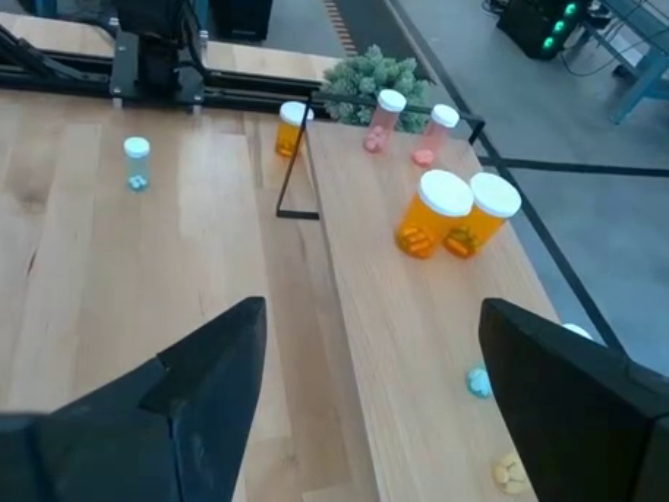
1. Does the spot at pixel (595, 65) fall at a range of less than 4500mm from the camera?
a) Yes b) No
a) Yes
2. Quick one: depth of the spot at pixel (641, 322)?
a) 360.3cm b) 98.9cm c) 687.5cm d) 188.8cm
d) 188.8cm
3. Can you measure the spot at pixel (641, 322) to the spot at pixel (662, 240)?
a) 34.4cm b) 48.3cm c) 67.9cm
c) 67.9cm
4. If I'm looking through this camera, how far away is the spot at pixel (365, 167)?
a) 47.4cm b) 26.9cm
a) 47.4cm
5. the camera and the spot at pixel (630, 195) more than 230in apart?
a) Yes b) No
b) No
